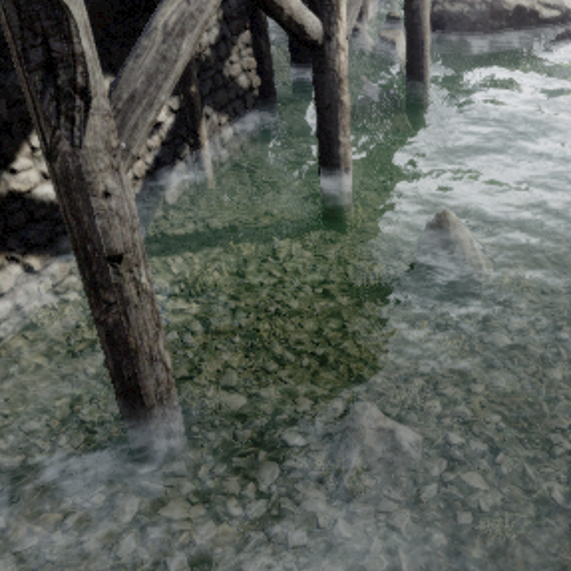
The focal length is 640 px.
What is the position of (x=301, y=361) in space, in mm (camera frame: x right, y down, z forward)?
(190, 781, 6282)

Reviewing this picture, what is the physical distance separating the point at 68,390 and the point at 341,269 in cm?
340

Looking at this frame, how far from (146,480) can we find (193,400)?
91 centimetres

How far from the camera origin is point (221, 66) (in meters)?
10.1

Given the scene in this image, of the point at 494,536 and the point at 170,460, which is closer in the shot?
the point at 494,536

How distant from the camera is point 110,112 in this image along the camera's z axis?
167 inches

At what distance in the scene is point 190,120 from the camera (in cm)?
931

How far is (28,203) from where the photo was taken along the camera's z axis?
683 centimetres

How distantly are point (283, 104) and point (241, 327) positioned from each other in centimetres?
704

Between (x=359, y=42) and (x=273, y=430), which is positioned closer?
(x=273, y=430)

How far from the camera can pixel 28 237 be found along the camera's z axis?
22.5 ft

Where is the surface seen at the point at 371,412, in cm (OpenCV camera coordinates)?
(73, 108, 516)

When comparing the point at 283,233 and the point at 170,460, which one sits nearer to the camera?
the point at 170,460

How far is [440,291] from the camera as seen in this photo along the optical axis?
7347mm

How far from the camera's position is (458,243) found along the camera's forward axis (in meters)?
7.21

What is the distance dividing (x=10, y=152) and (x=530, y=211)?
6587mm

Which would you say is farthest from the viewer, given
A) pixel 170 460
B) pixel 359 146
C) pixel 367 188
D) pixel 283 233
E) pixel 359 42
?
pixel 359 42

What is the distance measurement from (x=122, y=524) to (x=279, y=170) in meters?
6.76

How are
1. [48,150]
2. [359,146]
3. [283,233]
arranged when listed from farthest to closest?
[359,146] > [283,233] > [48,150]

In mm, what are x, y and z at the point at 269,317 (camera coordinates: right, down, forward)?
(-127, 386, 6925)

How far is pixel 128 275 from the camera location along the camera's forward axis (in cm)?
448

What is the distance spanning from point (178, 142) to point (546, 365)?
5735mm

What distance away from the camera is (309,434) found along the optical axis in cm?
539
